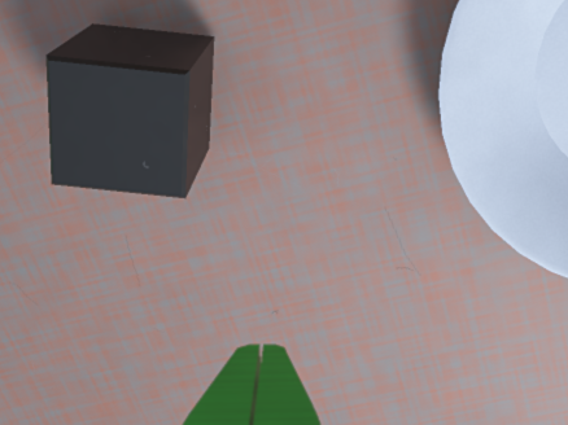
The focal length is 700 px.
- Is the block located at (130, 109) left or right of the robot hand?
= left
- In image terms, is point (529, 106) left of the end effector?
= No
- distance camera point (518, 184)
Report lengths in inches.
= 9.6
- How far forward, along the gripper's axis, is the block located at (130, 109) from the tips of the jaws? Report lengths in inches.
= 3.9
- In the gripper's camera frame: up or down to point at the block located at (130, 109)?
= up
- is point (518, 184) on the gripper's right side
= Yes
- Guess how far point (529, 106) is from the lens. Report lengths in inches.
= 9.5
